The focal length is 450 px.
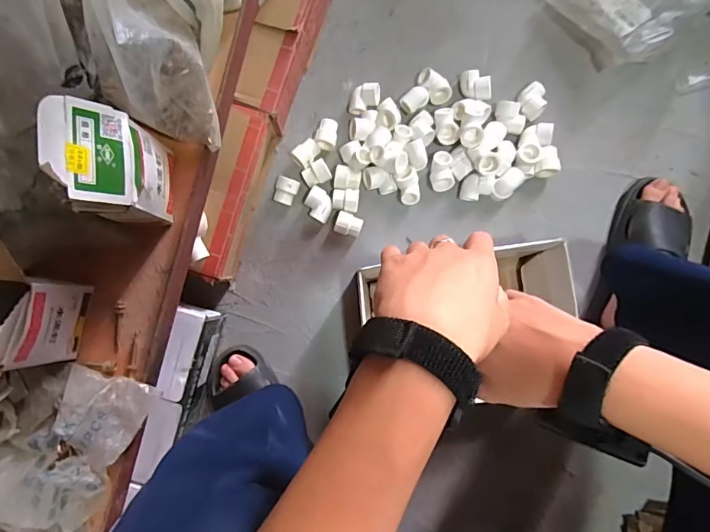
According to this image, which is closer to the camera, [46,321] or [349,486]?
[349,486]

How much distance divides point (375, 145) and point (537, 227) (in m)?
0.288

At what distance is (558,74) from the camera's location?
0.744 metres

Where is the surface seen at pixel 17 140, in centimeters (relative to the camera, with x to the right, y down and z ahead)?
(-25.4, -9.5, 32.8)

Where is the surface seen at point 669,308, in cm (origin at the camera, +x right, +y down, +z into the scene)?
(34.9, 4.8, 52.8)

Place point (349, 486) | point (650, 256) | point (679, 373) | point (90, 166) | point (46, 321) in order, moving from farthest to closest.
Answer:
point (650, 256) > point (46, 321) > point (90, 166) > point (679, 373) > point (349, 486)

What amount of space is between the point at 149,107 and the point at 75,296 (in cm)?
17.7

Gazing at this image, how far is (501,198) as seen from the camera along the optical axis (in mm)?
717

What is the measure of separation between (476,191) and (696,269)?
0.991 feet

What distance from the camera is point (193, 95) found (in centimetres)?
38.6

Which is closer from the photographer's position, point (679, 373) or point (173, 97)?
point (679, 373)

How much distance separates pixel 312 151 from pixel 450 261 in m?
0.477

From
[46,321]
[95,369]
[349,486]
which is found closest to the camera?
[349,486]

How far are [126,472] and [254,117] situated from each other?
46.6cm

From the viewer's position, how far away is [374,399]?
0.729ft

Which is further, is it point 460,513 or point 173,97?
point 460,513

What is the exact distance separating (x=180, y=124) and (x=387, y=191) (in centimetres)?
38.0

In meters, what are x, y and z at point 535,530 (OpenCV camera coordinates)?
(0.282, 0.418, 0.724)

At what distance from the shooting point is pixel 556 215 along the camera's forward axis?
73.7 centimetres

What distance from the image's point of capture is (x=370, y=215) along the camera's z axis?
726 mm

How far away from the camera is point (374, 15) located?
0.742 metres

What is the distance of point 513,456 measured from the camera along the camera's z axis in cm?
73.1

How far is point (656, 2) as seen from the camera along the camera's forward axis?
700mm
